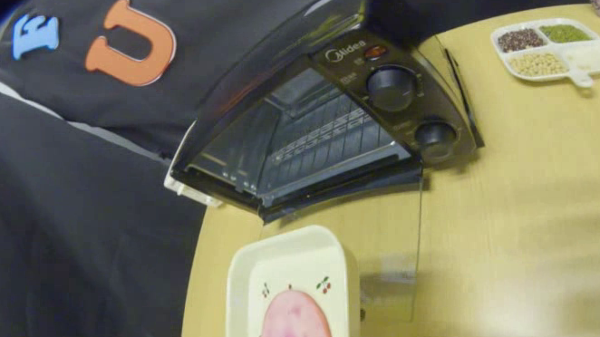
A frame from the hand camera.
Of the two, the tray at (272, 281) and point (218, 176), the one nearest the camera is the tray at (272, 281).
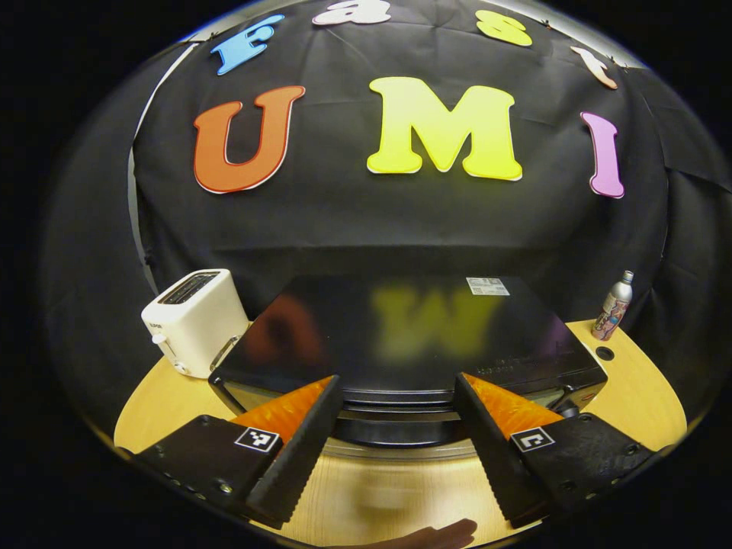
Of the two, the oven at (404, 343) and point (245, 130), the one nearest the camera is the oven at (404, 343).
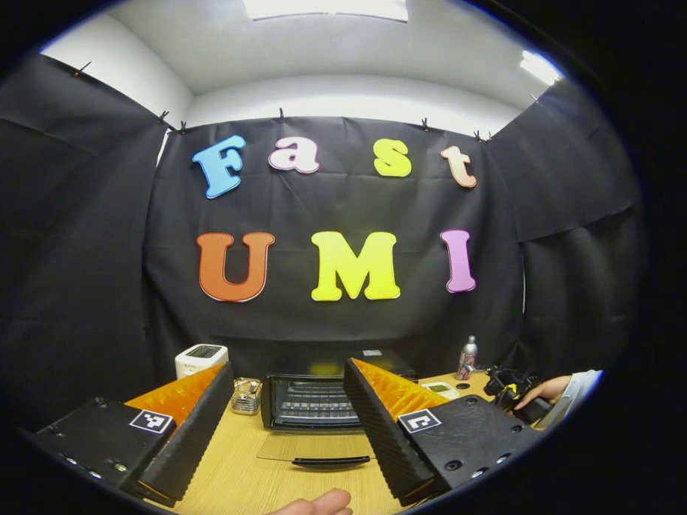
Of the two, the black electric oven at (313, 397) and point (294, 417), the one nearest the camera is point (294, 417).
